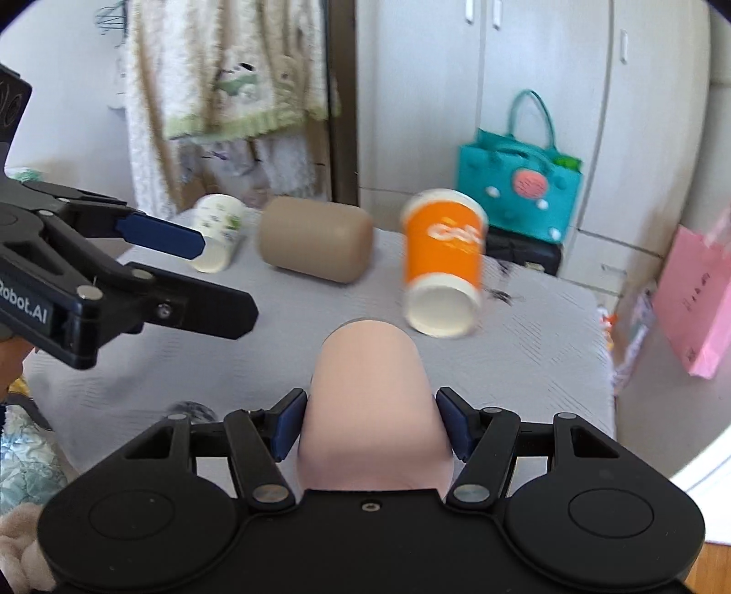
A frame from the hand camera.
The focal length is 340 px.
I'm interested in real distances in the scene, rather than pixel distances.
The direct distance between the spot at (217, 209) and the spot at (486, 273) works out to 0.314 m.
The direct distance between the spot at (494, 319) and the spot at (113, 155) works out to 1.562 m.
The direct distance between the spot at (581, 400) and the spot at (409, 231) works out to 0.217 m.
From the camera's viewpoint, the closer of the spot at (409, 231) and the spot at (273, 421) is the spot at (273, 421).
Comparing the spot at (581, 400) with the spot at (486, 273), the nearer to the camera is the spot at (581, 400).
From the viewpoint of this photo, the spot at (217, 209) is 0.352 m away.
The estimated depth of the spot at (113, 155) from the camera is 1.013 m.
